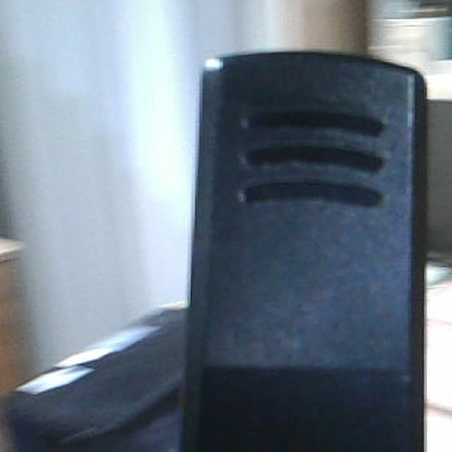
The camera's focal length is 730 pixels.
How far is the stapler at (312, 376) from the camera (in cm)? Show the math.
True size ≈ 3.0 cm
Endpoints: (187, 375), (423, 377)
Apparent size = √((423 − 187)² + (377 − 375)²) = 236 px
Depth = focal length × true size / apparent size = 730 × 3.0 / 236 = 9.3 cm
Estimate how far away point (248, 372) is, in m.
0.09
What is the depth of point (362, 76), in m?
0.10
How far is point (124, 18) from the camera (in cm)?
164.4
